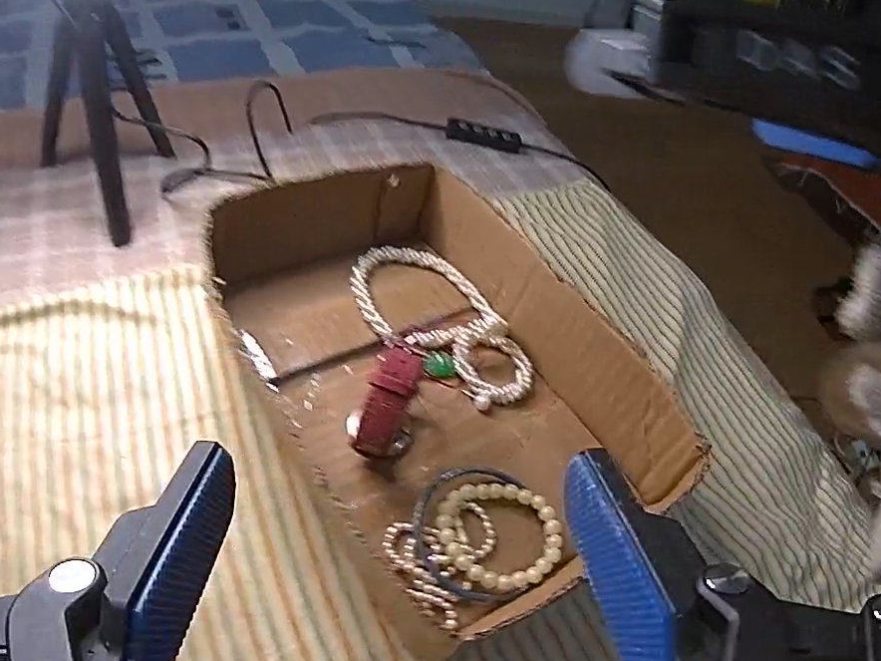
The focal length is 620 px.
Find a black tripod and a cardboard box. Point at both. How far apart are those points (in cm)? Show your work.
Black tripod: at (90, 25), depth ≈ 33.1 cm
Cardboard box: at (283, 246), depth ≈ 37.7 cm
Gap in the image plane ≈ 18.9 cm
Depth gap = 37.7 - 33.1 = 4.6 cm
Total distance = √(gap in the image plane² + depth gap²) = √(18.9² + 4.6²) = 19.5 cm
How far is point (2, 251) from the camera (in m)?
0.363
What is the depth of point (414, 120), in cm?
57.1
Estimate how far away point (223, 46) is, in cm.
67.0
